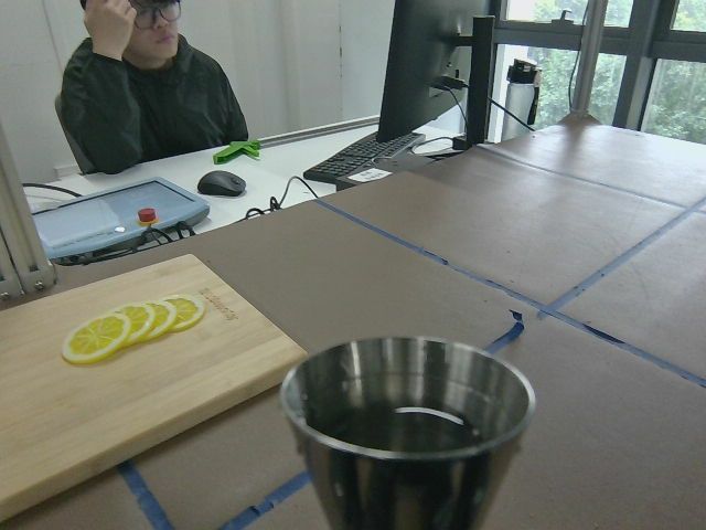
Given the spot at <116, 468> and the spot at <190, 78>, return the one farther from the camera. The spot at <190, 78>.
Given the spot at <236, 351> and the spot at <373, 158>, return the one farther from the camera. The spot at <373, 158>.
Given the spot at <569, 391> and the spot at <302, 158>, return the one farther from the camera. The spot at <302, 158>.
What's the camera's distance to the spot at <3, 166>? Approx. 47 cm.
How far apart are the spot at <116, 468> and the spot at <3, 166> in real space, point to point? Approx. 30 cm.
what's the real distance the spot at <373, 158> to the spot at <236, 351> Approx. 86 cm.
